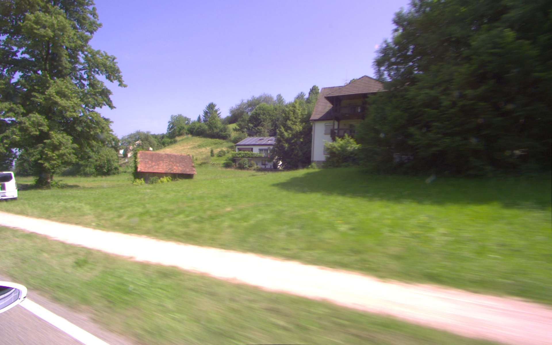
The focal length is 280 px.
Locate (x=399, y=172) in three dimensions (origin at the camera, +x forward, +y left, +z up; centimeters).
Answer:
(1872, -816, 35)

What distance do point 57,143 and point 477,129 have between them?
3383 cm

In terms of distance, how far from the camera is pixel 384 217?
8937mm

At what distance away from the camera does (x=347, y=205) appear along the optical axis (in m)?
11.4

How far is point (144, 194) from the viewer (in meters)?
18.9

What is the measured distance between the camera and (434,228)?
7316mm

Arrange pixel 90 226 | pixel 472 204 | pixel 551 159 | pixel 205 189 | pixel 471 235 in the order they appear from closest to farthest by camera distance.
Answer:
pixel 471 235 < pixel 90 226 < pixel 472 204 < pixel 551 159 < pixel 205 189

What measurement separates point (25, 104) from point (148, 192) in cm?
2065

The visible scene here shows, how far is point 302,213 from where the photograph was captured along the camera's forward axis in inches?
389

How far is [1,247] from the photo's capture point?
20.5ft

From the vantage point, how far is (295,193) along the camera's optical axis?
1703cm

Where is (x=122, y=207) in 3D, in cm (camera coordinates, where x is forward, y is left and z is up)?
(1201, 657, -123)

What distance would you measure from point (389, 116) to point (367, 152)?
116 inches

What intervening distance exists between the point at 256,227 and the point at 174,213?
4294 millimetres

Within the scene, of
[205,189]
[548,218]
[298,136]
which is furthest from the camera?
[298,136]

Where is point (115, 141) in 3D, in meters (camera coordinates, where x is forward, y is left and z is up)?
(36.09, 20.53, 4.41)

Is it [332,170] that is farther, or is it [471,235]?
[332,170]

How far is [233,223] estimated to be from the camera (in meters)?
8.48

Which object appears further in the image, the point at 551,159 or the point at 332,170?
the point at 332,170

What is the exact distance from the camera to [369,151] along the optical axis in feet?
64.8

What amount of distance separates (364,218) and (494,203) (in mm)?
4748

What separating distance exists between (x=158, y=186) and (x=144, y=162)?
29.0 feet
